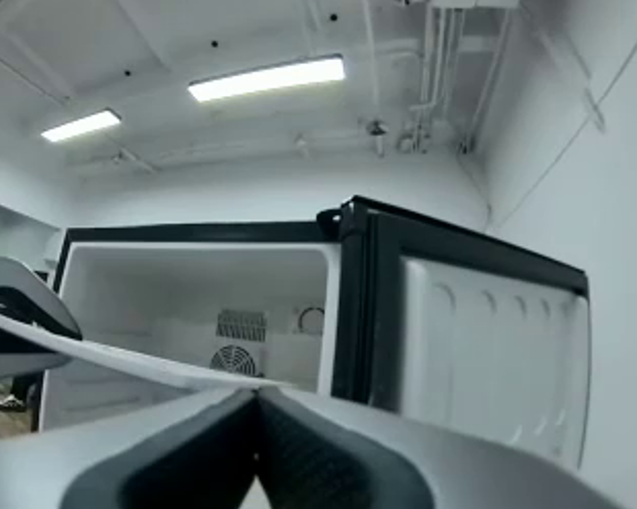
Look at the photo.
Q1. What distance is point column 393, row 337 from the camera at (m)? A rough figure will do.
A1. 0.21 m

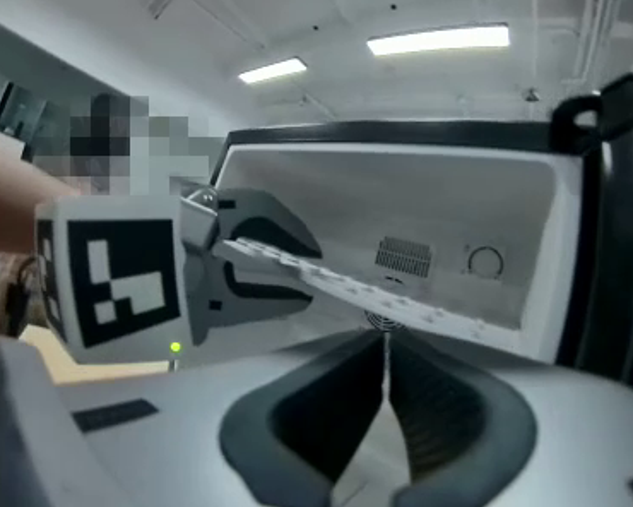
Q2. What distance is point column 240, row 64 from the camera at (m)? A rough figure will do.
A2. 3.70 m

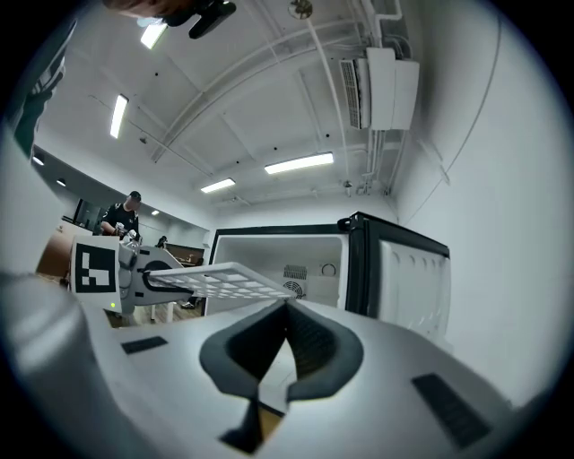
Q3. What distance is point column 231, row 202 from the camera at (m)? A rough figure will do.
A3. 4.44 m

